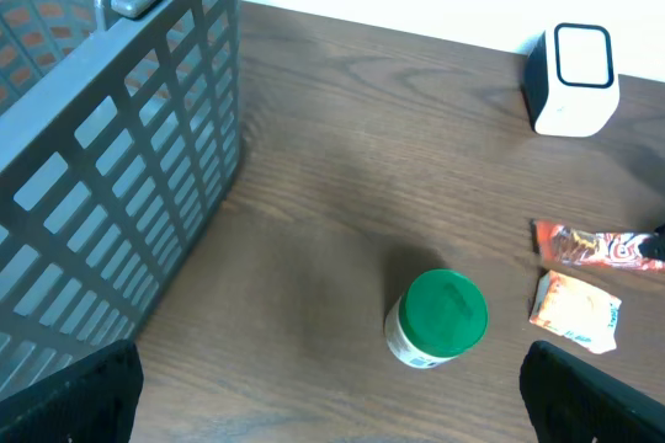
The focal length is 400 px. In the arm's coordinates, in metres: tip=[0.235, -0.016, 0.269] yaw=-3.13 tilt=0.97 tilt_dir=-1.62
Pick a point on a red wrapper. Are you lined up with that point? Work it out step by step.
Red wrapper: at (578, 247)
Where the gripper would land if lowered vertically: (296, 421)
Gap right in the picture ≈ 0.302 m
Gap up in the picture ≈ 0.175 m
Picture right, in the arm's axes = (cos(yaw), sin(yaw)) = (cos(-3.13), sin(-3.13)) = (-1.000, -0.012)
Picture up, in the arm's axes = (-sin(yaw), cos(yaw)) = (0.012, -1.000)
Move = gap right * picture right + gap up * picture up = 0.302 * (-1.000, -0.012) + 0.175 * (0.012, -1.000) = (-0.300, -0.179) m
Goal = tip + move = (0.235, -0.016) + (-0.300, -0.179) = (-0.065, -0.195) m
Length of the move = sqrt((-0.300)^2 + (-0.179)^2) = 0.349 m
Lined up (within 0.02 m)? 0.349 >= 0.02, so no
